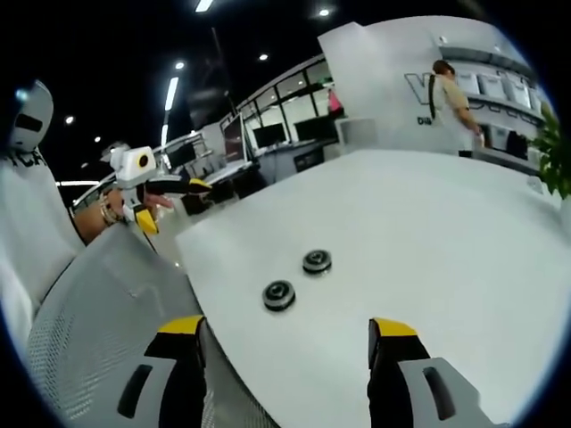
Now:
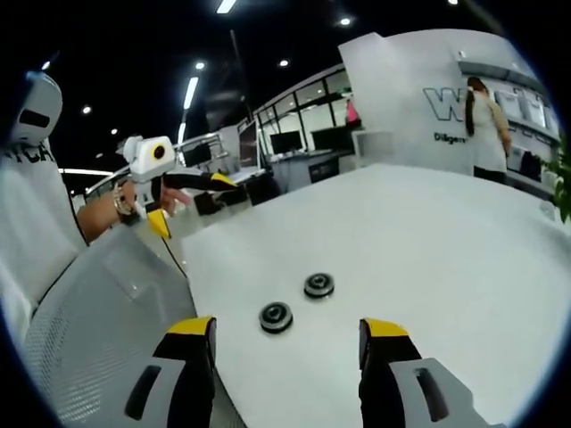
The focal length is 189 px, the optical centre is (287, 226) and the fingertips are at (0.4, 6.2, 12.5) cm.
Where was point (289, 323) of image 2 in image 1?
[292, 299]
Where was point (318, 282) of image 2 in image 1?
[316, 258]
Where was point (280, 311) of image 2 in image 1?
[283, 288]
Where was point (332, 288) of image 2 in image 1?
[329, 263]
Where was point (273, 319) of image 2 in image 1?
[276, 296]
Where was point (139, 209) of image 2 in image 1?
[127, 212]
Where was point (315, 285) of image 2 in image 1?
[313, 261]
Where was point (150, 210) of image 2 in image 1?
[138, 211]
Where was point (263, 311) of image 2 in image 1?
[266, 290]
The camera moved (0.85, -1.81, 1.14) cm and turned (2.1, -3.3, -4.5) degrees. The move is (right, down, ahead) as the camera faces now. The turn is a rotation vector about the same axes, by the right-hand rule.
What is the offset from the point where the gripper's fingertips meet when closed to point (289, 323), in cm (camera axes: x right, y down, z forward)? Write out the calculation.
Match in image 1: (292, 299)
Lens distortion: too large to triangulate
Depth: about 21.4 cm
Right of the camera: about 0.2 cm
Down from the camera: about 12.1 cm
Offset = (right, down, depth) - fingertips = (0.2, 12.1, 21.4) - (0.4, 6.2, 12.5) = (-0.2, 5.9, 8.9) cm
Between the fingers? no
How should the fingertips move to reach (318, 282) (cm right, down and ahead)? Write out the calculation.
Match in image 1: (316, 258)
Lens distortion: too large to triangulate
Depth: about 25.5 cm
Right of the camera: about 4.4 cm
Down from the camera: about 7.8 cm
Offset = (right, down, depth) - fingertips = (4.4, 7.8, 25.5) - (0.4, 6.2, 12.5) = (4.0, 1.6, 13.0) cm
Between the fingers? no
